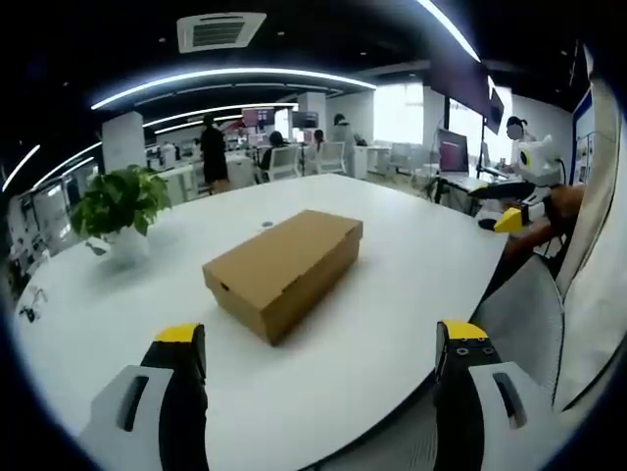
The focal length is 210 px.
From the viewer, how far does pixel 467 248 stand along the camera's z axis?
49.5cm

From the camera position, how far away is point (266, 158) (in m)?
2.613

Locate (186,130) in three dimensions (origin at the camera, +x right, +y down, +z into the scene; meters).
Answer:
(-4.130, -3.146, 4.775)

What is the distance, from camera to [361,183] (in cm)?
113.4

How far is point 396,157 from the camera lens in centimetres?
451.2

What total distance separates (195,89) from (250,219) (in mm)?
5205

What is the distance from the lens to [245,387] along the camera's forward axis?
20.7 cm

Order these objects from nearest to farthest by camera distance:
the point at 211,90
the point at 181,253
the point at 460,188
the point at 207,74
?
the point at 181,253 < the point at 460,188 < the point at 207,74 < the point at 211,90

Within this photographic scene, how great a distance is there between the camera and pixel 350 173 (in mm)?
4026

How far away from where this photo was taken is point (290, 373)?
0.234 m

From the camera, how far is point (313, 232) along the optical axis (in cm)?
40.9

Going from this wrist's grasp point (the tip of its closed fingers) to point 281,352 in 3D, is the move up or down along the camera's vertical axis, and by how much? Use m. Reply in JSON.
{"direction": "down", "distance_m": 0.124}

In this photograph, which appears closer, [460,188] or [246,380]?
[246,380]

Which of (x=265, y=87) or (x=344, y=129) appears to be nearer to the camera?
(x=344, y=129)

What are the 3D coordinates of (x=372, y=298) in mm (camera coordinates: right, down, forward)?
(95, 120, 363)

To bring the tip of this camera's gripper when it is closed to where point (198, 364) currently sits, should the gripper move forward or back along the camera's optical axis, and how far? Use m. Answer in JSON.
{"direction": "back", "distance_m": 0.055}

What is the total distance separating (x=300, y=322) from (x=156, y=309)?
0.310 meters

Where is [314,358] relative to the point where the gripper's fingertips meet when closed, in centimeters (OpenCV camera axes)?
(-0.7, 12.7, 13.2)

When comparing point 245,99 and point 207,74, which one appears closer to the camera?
point 207,74

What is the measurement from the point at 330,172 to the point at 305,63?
293.2 centimetres

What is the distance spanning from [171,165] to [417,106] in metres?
6.407

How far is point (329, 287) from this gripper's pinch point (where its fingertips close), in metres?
0.269

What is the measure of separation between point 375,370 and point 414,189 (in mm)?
2858

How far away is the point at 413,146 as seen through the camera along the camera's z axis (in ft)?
13.891

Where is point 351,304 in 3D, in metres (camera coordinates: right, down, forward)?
(0.053, 0.126, 0.352)

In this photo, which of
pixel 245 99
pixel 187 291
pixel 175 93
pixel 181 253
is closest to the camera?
pixel 187 291

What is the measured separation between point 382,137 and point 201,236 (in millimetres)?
5599
